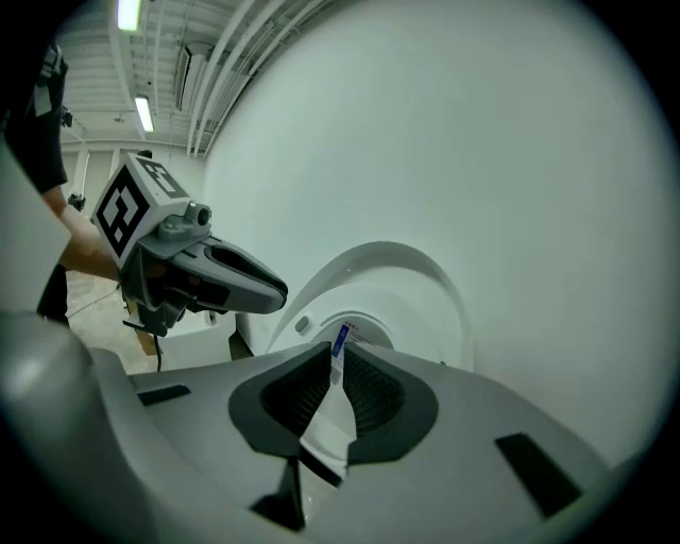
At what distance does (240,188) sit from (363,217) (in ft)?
3.530

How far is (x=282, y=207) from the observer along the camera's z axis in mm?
615

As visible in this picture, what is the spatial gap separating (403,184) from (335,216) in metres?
0.196

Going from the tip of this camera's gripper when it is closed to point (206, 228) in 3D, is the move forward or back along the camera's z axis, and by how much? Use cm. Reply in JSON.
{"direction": "forward", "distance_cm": 3.2}

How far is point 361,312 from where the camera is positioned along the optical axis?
0.274 m

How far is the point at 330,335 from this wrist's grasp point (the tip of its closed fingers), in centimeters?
26.2

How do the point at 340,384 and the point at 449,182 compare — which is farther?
the point at 340,384

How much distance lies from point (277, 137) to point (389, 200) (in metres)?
0.736

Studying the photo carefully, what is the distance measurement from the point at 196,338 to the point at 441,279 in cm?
123.0

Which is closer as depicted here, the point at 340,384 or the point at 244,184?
the point at 340,384

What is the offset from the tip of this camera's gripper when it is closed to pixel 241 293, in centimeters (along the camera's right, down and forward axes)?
(-6.6, -3.2, 0.4)

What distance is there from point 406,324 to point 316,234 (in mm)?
357

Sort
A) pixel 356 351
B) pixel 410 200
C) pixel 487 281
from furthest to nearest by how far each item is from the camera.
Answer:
pixel 410 200 > pixel 487 281 > pixel 356 351

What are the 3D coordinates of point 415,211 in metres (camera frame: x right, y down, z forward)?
(0.154, -0.107, 0.293)

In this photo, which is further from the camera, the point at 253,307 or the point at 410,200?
the point at 410,200

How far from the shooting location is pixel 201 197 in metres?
2.846

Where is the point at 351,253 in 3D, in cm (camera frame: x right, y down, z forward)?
(2.5, -2.4, 31.1)

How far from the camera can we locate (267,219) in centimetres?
70.1

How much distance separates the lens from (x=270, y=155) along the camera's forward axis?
705 mm

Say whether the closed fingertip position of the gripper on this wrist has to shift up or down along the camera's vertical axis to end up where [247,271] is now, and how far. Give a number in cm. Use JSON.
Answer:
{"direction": "up", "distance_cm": 4.6}

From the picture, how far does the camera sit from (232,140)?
131.8 cm

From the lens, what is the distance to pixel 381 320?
259 millimetres

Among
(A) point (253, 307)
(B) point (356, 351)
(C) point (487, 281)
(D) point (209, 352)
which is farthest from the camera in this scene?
(D) point (209, 352)

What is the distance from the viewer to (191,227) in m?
0.114

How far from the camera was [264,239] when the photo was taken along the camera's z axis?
2.371 ft

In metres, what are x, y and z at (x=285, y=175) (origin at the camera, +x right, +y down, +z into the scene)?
(-0.221, -0.375, 0.604)

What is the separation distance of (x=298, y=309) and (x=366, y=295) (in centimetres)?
16.8
